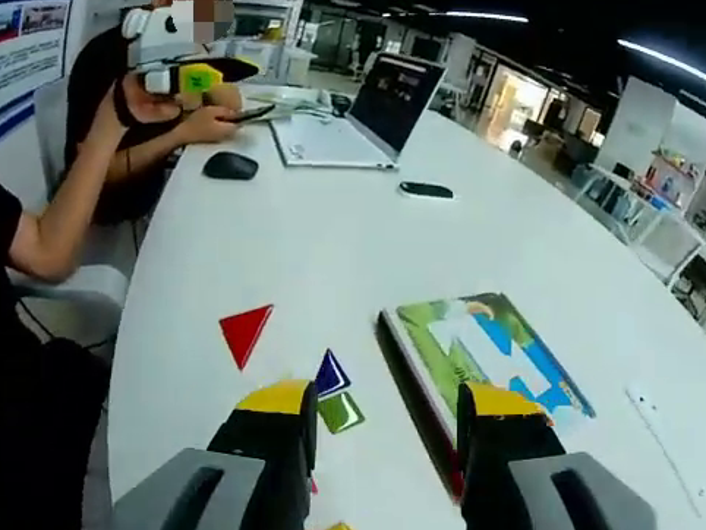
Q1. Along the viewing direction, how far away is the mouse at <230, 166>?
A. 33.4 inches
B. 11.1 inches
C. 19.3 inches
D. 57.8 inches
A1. C.

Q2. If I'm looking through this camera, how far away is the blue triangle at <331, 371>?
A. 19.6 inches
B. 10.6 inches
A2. B.

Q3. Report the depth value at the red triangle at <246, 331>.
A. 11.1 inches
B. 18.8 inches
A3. A.

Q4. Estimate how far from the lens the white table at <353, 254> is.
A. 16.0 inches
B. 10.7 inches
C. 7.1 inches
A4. A.

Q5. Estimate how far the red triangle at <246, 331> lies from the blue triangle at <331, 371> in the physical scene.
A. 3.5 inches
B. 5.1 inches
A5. A.

